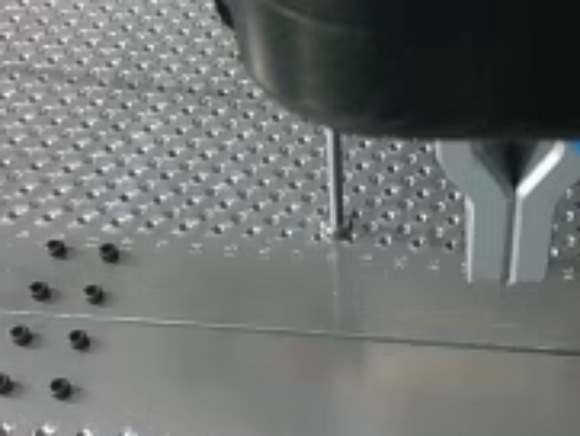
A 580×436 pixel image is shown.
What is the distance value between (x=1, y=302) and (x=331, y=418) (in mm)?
198

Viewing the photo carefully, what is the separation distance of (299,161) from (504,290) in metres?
0.161

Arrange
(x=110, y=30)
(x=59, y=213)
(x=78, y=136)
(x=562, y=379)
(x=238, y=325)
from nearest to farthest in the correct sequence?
1. (x=562, y=379)
2. (x=238, y=325)
3. (x=59, y=213)
4. (x=78, y=136)
5. (x=110, y=30)

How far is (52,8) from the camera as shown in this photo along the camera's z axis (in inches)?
29.40

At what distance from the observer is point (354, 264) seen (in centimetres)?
57.2

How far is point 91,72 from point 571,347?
0.380 meters

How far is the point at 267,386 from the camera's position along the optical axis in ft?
1.712

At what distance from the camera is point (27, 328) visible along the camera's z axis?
55.4 cm

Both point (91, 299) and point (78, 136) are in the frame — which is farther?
point (78, 136)

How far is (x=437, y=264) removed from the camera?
568 mm

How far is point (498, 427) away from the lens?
0.495 m

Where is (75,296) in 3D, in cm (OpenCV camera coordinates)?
(-11.8, 4.4, 56.9)

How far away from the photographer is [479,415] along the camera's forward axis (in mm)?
501

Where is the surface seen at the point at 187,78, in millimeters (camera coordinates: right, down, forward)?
(-70, -96, 688)

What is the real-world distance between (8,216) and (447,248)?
0.861ft

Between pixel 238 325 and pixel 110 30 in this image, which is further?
pixel 110 30

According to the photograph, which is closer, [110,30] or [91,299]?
[91,299]

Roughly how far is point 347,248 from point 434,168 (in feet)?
0.283

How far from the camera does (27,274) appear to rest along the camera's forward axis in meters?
0.582

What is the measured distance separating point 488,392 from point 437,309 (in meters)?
0.060

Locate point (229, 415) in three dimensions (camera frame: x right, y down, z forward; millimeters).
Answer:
(-30, 101, 512)

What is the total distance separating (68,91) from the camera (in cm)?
68.6

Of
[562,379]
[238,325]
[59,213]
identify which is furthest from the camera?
[59,213]
